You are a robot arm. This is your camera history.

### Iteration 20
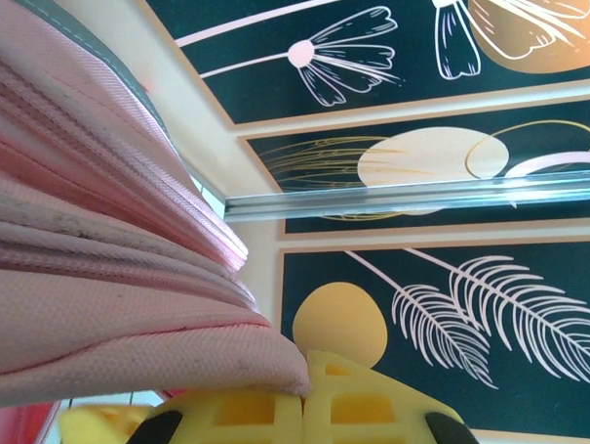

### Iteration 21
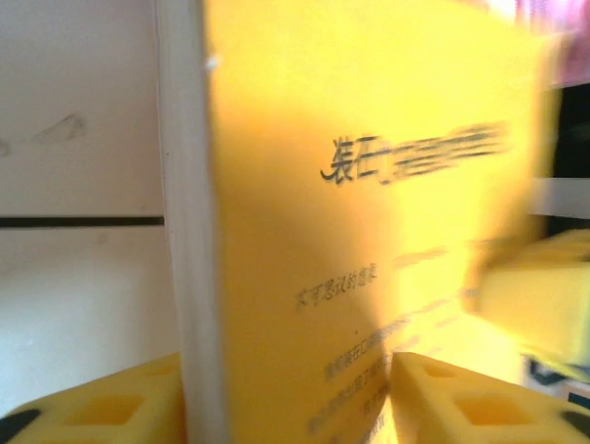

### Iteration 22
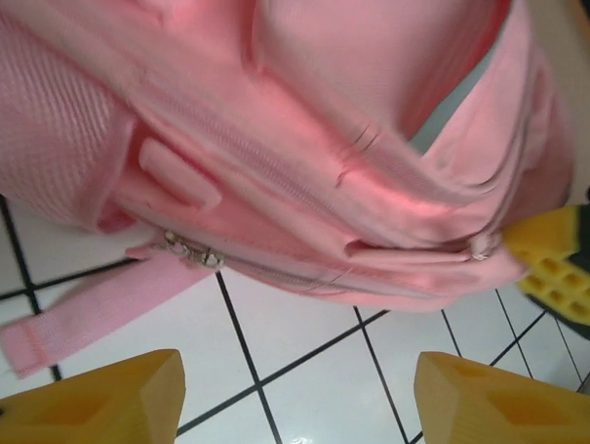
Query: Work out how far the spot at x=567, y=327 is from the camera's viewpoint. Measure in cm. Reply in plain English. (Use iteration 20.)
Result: 62.9 cm.
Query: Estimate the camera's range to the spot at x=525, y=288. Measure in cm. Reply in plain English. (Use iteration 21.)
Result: Estimated at 12.1 cm.
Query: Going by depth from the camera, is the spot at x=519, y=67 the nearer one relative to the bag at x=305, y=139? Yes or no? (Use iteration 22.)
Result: No
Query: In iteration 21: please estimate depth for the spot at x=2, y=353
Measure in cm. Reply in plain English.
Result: About 11.7 cm from the camera.
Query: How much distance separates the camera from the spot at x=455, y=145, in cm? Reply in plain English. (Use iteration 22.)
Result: Approximately 17.3 cm.
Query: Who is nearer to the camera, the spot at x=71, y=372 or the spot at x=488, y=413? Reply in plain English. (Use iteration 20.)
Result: Pretty sure it's the spot at x=71, y=372.
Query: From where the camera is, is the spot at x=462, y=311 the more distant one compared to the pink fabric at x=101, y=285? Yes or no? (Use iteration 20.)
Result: Yes
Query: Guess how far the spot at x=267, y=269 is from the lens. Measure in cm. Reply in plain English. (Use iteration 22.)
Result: 16.6 cm, roughly.
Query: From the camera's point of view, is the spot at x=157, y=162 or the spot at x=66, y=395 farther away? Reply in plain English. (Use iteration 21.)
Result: The farther one is the spot at x=157, y=162.
